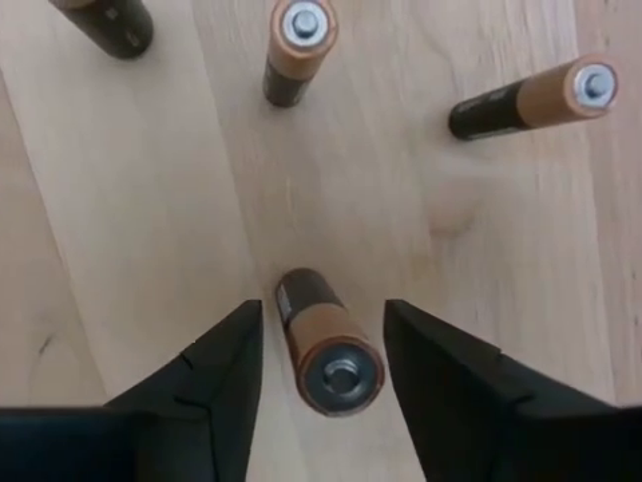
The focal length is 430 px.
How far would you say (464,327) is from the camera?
12.6 cm

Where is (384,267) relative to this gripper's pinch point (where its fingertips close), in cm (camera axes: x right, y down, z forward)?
(1.6, -1.2, 1.1)

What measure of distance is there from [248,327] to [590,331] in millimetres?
104

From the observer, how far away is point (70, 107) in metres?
0.102

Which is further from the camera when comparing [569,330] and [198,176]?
[569,330]

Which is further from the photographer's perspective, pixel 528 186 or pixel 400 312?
pixel 528 186

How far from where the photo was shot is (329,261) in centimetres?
11.7

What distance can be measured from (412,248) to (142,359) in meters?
0.079

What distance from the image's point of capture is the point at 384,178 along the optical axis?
0.385 feet

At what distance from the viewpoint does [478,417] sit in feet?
0.217

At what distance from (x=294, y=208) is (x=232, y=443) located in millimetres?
60

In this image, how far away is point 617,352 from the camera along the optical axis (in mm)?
134

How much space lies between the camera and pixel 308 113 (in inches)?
4.41

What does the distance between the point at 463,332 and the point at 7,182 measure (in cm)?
11.2

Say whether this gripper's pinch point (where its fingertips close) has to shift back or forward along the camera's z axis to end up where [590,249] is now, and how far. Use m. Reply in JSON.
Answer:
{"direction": "forward", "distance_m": 0.020}

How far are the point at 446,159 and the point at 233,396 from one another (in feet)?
0.272

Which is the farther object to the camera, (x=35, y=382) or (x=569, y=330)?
(x=569, y=330)

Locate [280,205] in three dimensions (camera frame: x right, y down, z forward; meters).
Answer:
(-0.011, -0.009, 0.113)

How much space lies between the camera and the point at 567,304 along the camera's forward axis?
0.428 feet

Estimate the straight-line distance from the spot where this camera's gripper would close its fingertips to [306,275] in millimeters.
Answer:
11

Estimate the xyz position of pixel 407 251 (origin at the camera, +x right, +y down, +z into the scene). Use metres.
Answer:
(0.023, 0.003, 0.121)

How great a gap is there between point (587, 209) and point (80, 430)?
13.6 cm

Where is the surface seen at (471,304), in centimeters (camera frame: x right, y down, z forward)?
(4.2, 1.8, 12.5)

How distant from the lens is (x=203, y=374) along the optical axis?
0.218 feet

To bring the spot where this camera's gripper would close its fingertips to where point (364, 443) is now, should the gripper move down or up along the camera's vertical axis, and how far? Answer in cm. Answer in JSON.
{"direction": "down", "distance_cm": 3.9}
